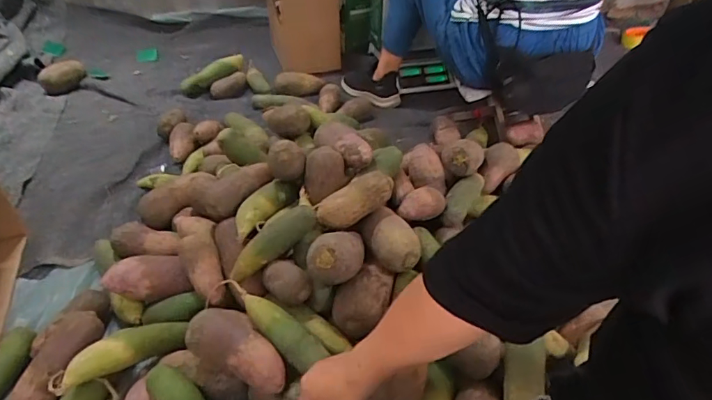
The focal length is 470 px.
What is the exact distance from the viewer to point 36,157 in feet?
4.204

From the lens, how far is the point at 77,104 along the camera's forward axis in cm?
151.9

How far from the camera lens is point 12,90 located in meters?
1.583

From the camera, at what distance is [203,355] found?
681mm

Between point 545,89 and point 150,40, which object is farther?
point 150,40

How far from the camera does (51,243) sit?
1.017 m

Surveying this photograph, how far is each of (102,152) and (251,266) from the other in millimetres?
799

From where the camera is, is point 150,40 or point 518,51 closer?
point 518,51

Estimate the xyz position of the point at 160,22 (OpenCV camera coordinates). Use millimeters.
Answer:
(-925, -839, 2228)

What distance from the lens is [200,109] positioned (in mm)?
1534

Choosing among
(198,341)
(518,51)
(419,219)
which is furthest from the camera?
(518,51)

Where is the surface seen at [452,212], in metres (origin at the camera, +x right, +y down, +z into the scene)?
(0.183, 0.023, 0.891)

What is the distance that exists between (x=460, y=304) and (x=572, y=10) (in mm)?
954

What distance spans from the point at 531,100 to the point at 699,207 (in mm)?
1039

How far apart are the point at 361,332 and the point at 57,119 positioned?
4.121 feet

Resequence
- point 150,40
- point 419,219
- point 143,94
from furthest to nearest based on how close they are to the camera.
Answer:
1. point 150,40
2. point 143,94
3. point 419,219

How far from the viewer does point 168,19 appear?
223.4cm

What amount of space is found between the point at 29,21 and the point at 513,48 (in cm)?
197.6

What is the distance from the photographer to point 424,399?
66.6cm

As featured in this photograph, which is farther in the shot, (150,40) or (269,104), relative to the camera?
(150,40)

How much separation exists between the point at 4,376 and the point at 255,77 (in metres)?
1.144

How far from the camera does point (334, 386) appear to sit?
50.3 cm

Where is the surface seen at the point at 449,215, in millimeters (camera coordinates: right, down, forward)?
(177, 30, 888)
